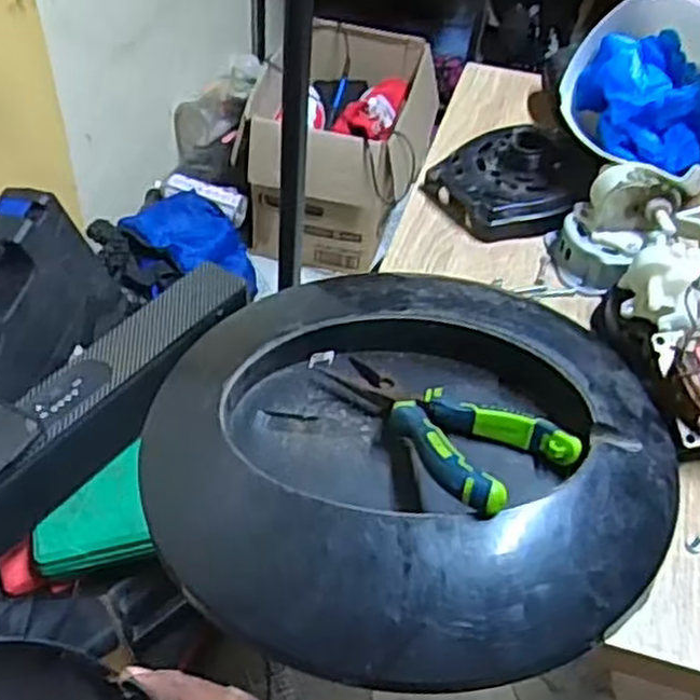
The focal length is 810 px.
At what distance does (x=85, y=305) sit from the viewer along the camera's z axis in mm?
1235

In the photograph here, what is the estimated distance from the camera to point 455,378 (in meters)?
0.51

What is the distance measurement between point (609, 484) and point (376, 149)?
3.716 feet

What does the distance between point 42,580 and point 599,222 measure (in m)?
0.76

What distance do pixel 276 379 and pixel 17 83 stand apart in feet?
2.84

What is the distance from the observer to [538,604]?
39.4cm

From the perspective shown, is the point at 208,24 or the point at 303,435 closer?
the point at 303,435

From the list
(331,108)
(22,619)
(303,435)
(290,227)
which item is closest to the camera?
(303,435)

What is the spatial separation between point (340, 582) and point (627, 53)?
42.4 cm

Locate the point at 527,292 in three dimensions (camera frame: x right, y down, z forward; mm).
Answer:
(131, -42, 597)

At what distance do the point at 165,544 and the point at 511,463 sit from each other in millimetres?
202

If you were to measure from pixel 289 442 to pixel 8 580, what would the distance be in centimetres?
63.6

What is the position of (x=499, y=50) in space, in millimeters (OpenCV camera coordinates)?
(393, -786, 2157)

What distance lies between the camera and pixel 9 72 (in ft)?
3.72

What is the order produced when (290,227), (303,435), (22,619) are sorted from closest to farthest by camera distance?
(303,435)
(290,227)
(22,619)

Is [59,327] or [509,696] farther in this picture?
[59,327]

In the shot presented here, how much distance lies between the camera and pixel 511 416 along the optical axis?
468 mm

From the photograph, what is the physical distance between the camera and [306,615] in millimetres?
398

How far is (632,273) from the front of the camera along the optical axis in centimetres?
54.5

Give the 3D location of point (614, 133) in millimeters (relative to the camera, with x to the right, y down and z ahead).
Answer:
(199, -163, 617)

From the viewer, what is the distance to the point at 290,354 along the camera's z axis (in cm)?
52.0

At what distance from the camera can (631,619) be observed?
420 mm

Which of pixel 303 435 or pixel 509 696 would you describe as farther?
pixel 509 696
